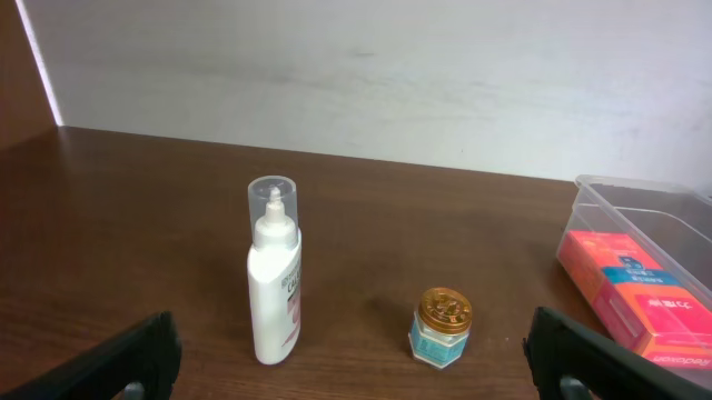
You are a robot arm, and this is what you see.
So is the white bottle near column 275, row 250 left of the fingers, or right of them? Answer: left
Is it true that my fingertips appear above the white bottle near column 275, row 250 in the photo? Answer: no
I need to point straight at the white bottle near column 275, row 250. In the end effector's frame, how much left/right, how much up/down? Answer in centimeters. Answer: 5.1 to the left, 5.5 down
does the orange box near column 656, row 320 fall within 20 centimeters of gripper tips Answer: no
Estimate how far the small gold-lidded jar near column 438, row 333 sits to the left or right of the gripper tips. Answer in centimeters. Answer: 6.0 to the right
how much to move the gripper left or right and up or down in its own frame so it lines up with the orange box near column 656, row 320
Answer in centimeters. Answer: 23.8 to the right, 13.8 down
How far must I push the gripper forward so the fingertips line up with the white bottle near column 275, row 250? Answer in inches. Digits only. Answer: 4.7
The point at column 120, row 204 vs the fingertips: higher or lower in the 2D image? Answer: higher
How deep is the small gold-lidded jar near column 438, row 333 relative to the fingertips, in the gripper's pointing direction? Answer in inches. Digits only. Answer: 4.8
